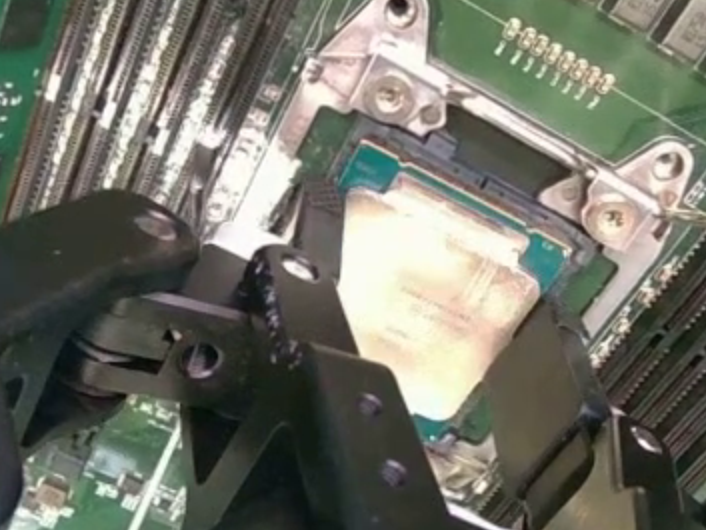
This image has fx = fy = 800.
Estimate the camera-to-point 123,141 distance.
14.9 centimetres.

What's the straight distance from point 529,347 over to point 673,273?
3.5 centimetres.

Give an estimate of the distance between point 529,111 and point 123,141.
7.4 centimetres.

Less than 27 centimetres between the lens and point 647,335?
Yes.

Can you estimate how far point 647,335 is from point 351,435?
10.1 centimetres.

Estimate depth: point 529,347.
14.5 centimetres.

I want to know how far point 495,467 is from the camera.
17.7 centimetres.

